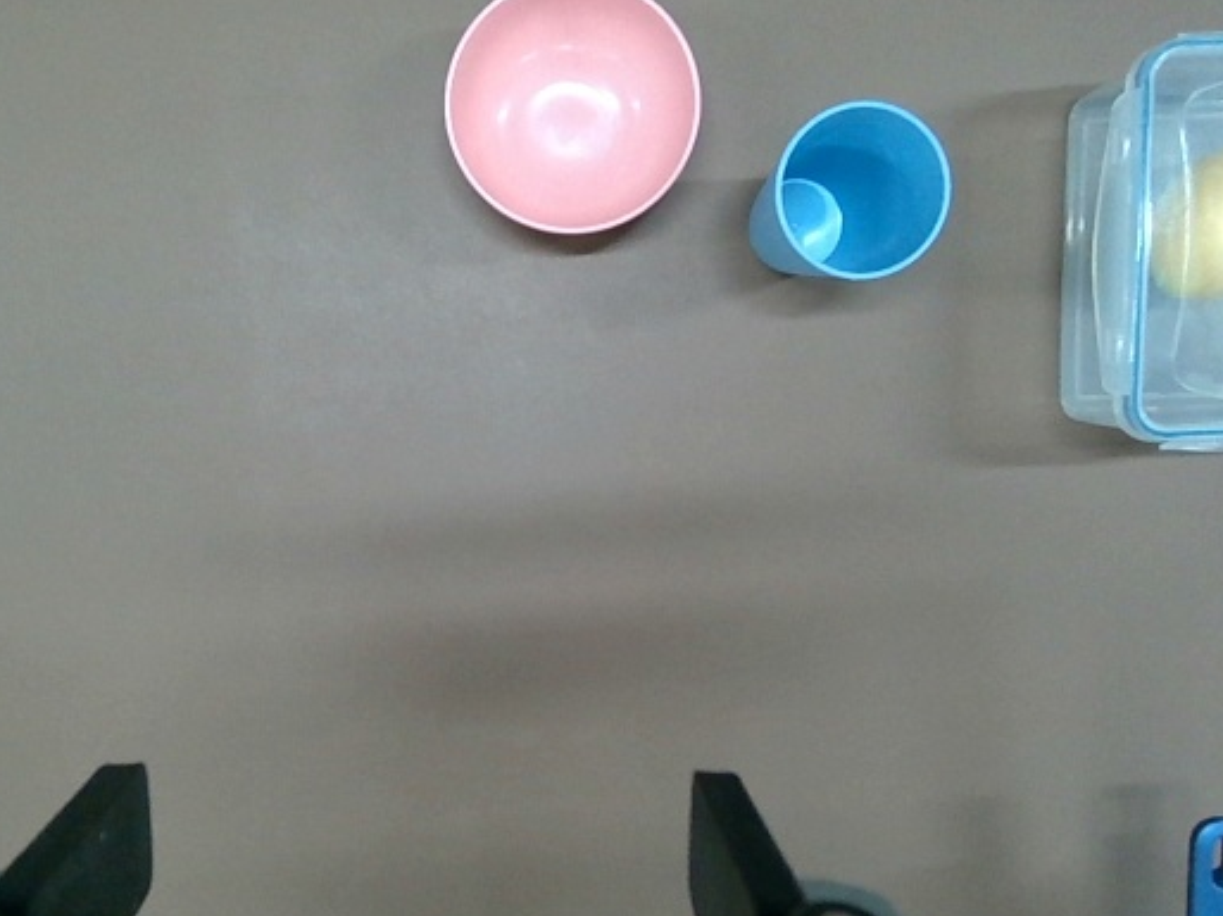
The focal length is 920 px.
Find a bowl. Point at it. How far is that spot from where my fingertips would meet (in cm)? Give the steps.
Where the fingertips would meet: at (428, 791), depth ≈ 16.4 cm
Bowl: at (574, 77), depth ≈ 52.2 cm
Ahead = object depth − fingertip depth = 52.2 − 16.4 = 35.8 cm
Right of the fingertips ≈ 5.9 cm
Down from the fingertips ≈ -27.5 cm
Straight-line distance = √(ahead² + right² + down²) = √(35.8² + 5.9² + (-27.5)²) = 45.5 cm
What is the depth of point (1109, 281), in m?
0.495
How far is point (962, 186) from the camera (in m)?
0.538
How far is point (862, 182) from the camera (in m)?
0.502
